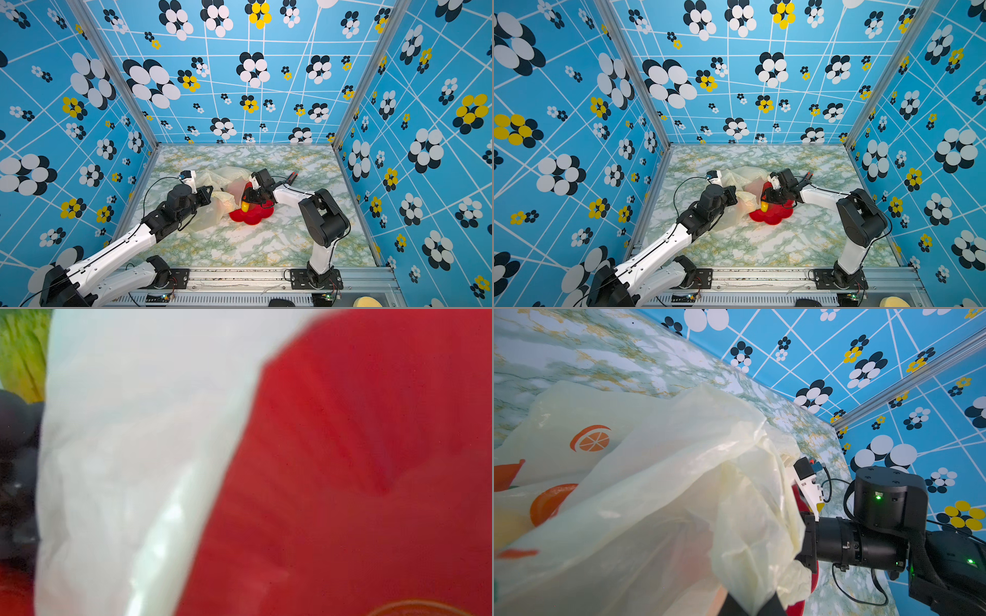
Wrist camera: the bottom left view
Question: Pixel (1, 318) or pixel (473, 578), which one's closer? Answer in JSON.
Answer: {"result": "pixel (473, 578)"}

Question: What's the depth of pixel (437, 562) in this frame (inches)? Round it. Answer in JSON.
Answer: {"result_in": 4}

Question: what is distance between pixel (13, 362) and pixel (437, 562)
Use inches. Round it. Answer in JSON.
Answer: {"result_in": 8}

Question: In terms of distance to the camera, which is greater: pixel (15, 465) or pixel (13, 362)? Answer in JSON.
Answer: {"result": "pixel (13, 362)"}

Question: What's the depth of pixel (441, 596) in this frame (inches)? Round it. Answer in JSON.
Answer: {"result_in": 4}

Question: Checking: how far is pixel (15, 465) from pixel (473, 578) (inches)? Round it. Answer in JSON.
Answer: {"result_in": 6}

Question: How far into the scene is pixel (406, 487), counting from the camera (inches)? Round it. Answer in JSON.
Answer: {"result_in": 4}

